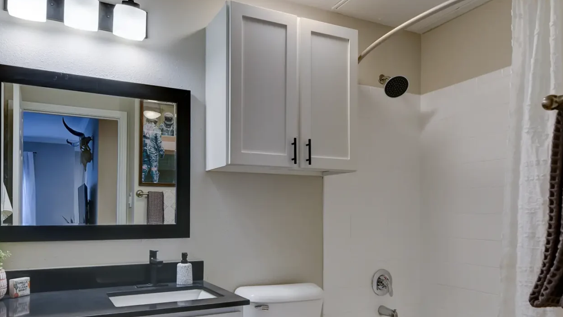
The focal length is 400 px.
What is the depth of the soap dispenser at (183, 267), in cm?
202.0
